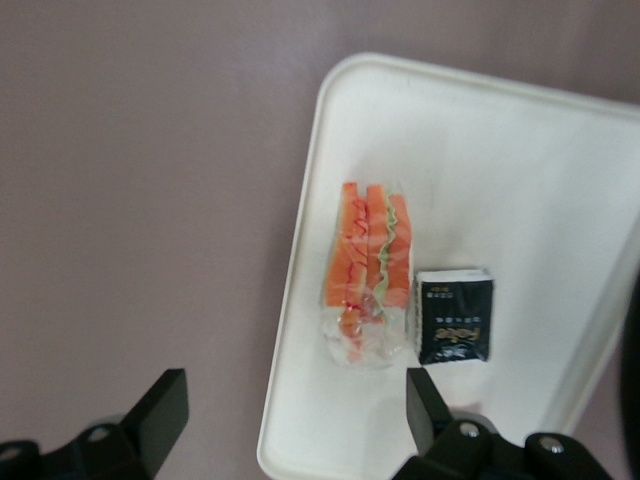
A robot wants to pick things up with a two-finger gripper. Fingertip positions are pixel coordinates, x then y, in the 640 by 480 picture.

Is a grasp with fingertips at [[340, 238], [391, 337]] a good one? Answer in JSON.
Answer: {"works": false, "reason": "slips"}

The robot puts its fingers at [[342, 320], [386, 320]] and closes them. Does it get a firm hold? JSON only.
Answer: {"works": false, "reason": "too_narrow"}

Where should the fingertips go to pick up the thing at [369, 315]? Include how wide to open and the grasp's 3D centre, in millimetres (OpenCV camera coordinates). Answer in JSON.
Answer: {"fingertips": [[307, 314], [421, 317]], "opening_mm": 75, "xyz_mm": [26, 50, 254]}

